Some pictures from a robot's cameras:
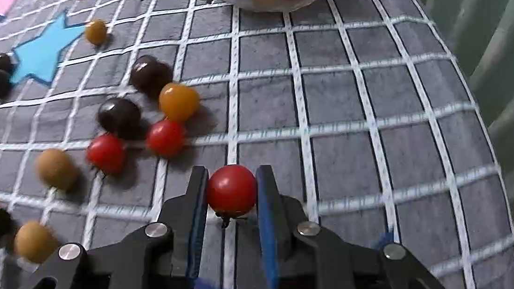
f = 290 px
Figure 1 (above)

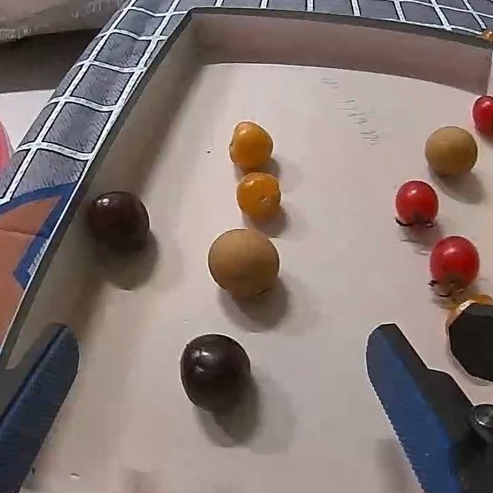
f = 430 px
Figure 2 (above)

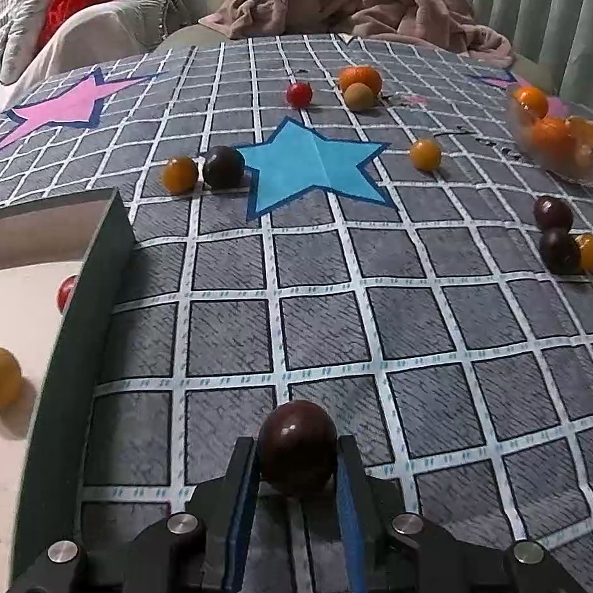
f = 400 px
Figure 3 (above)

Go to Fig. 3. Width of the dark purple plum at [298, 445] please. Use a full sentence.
The real width of the dark purple plum at [298, 445] is roughly 0.9 in.
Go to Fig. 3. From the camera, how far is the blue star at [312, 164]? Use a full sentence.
In camera coordinates, the blue star at [312, 164] has a depth of 9.5 in.
